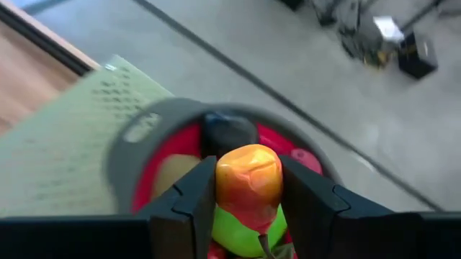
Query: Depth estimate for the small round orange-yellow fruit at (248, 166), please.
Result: About 89 millimeters
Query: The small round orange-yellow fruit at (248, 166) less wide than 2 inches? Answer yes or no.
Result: Yes
